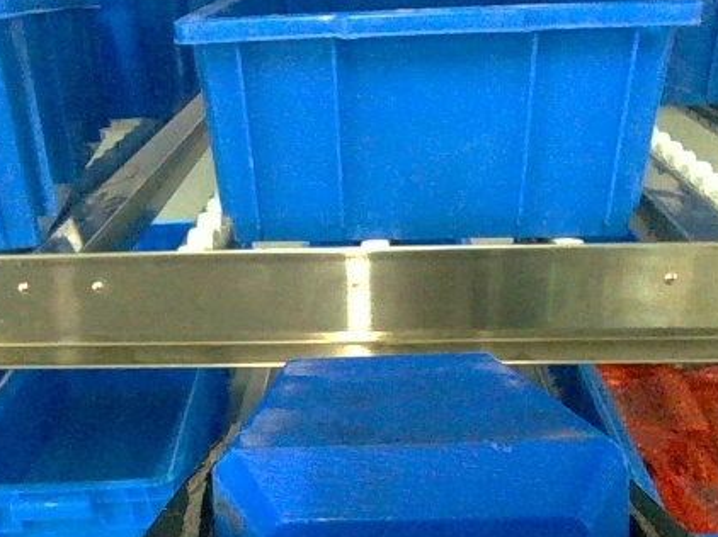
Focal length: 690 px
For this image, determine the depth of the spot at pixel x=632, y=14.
45.1 centimetres
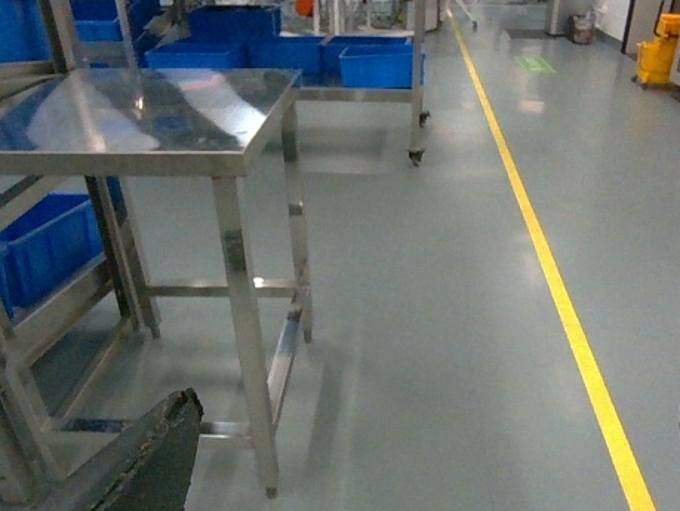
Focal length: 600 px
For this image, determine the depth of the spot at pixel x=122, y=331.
183.5 centimetres
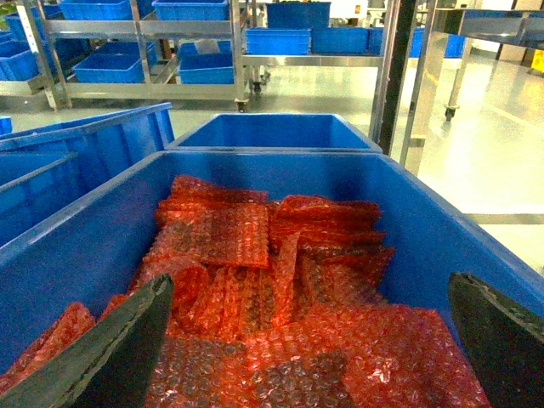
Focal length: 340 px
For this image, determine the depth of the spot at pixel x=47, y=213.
45.9 centimetres
